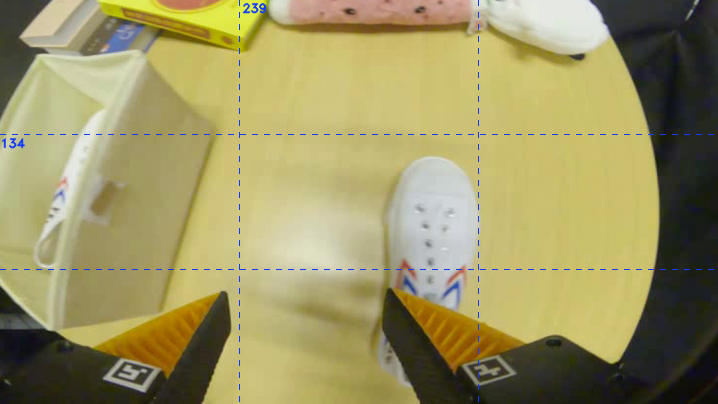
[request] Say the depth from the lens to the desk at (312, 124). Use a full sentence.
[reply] The range from the camera to the desk at (312, 124) is 36.2 centimeters.
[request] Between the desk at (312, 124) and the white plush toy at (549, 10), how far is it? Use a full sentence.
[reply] The distance of the white plush toy at (549, 10) from the desk at (312, 124) is about 38.8 centimeters.
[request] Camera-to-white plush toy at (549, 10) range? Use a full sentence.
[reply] From where the picture was taken, the white plush toy at (549, 10) is about 29.8 centimeters away.
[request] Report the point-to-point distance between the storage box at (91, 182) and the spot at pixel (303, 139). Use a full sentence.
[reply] The distance separating the storage box at (91, 182) and the spot at pixel (303, 139) is roughly 24.0 centimeters.
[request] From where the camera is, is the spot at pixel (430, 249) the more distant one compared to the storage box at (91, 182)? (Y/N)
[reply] Y
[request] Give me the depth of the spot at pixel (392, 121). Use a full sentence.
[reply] Measured from the camera, the spot at pixel (392, 121) is 36.6 centimeters away.
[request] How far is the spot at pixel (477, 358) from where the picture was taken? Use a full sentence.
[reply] The spot at pixel (477, 358) lies at roughly 9.1 centimeters from the camera.
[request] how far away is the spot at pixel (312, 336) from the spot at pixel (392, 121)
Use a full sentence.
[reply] The Euclidean distance from the spot at pixel (392, 121) to the spot at pixel (312, 336) measures 29.0 centimeters.
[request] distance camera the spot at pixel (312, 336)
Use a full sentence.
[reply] The range from the camera to the spot at pixel (312, 336) is 29.5 centimeters.
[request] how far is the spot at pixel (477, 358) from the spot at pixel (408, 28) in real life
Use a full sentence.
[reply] As the crow flies, the spot at pixel (408, 28) to the spot at pixel (477, 358) is 46.5 centimeters.
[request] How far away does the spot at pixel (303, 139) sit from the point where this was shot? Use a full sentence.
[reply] From the look of it, the spot at pixel (303, 139) is 35.6 centimeters from the camera.
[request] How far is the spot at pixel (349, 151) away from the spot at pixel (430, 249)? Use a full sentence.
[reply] The Euclidean distance from the spot at pixel (349, 151) to the spot at pixel (430, 249) measures 15.7 centimeters.
